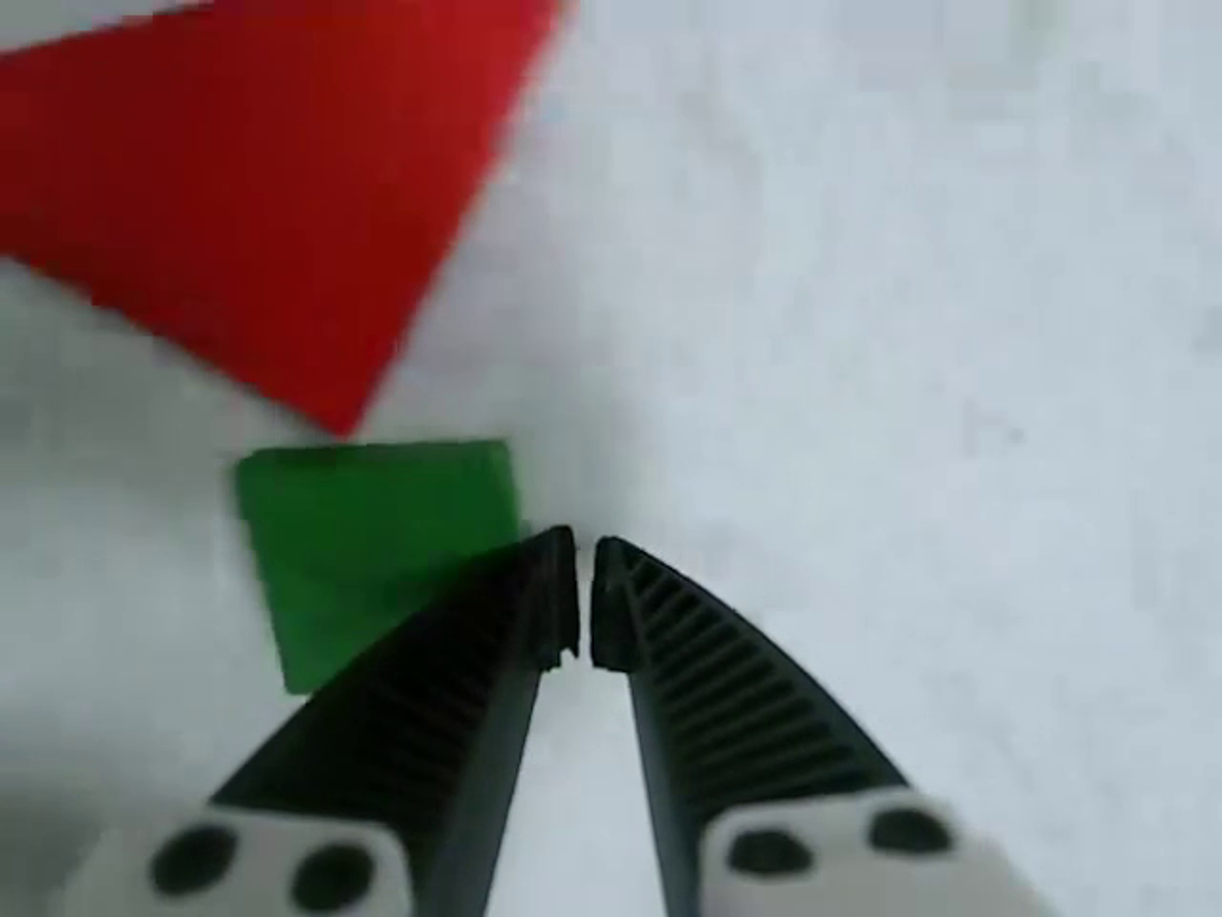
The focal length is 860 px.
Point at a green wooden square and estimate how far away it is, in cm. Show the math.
Pixel: (373, 545)
Endpoints: (258, 578), (516, 509)
Apparent size = √((516 - 258)² + (578 - 509)²) = 267 px
Actual size ≈ 3.6 cm
Depth = focal length · actual size / apparent size = 860 · 3.6 / 267 = 11.6 cm
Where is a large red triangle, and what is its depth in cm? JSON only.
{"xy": [270, 182], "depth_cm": 10.2}
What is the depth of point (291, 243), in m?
0.105
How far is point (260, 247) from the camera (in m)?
0.105
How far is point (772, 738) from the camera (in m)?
0.090
